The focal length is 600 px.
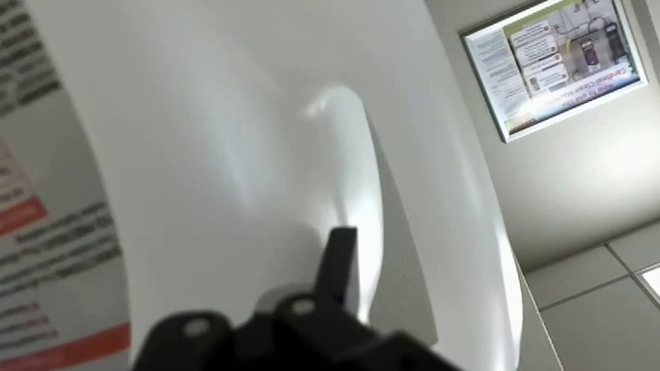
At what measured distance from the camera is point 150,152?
12.5 centimetres

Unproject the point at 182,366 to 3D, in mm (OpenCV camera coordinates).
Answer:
(-23, 29, 101)

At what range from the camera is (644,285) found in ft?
7.105

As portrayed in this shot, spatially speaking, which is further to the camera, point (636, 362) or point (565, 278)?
point (565, 278)

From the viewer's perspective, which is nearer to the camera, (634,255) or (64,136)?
(64,136)

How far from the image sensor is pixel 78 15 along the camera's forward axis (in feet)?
0.386

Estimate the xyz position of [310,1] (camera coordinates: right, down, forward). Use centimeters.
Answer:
(-0.4, -4.0, 12.9)

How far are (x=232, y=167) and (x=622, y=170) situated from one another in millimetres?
2694

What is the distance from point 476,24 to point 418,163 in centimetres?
241.7

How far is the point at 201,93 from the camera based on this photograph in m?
0.124

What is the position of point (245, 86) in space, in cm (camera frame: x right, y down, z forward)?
(-1.7, -2.1, 12.9)

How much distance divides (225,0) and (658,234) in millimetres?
2715

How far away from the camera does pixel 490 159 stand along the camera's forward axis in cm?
255.4

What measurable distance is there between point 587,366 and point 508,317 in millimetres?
2048

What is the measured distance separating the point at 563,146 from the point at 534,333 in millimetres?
1527

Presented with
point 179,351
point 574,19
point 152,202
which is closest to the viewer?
point 179,351

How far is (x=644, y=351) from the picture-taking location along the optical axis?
1.878 m

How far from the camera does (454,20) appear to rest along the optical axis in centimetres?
240.1

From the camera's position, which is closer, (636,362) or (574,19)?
(636,362)

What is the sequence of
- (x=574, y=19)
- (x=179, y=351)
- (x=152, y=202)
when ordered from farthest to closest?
(x=574, y=19) → (x=152, y=202) → (x=179, y=351)

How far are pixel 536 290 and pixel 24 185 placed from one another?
2565mm

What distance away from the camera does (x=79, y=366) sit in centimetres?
14.9

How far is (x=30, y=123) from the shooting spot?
12.5cm
